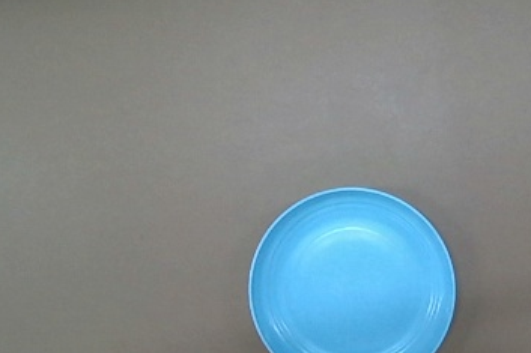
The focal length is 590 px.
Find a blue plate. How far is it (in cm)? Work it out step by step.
Position in the image: (351, 277)
Opposite edges: (250, 289), (455, 289)
Size in the image = 455 − 250 = 205 px
Physical size ≈ 19.6 cm
Depth = focal length × physical size / size in the image = 590 × 19.6 / 205 = 56.4 cm
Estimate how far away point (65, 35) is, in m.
0.59
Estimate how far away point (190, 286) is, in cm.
58.7
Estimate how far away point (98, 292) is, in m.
0.59
